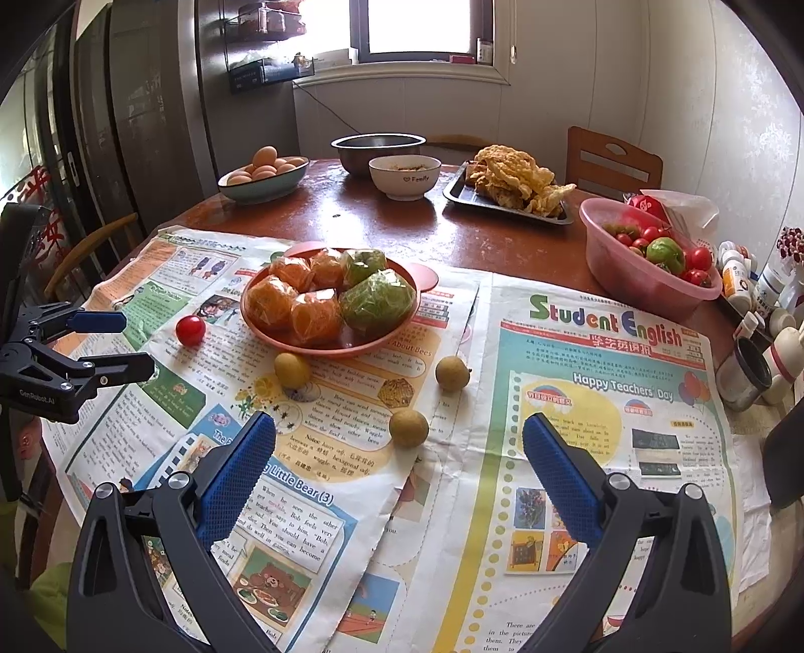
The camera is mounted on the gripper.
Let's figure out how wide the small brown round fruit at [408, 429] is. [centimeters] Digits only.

2.3

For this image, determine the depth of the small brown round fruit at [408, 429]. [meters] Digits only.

0.170

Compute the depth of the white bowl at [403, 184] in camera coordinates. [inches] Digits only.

16.4

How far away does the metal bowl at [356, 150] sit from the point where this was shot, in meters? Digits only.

0.483

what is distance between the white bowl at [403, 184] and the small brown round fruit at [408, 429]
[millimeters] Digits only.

367

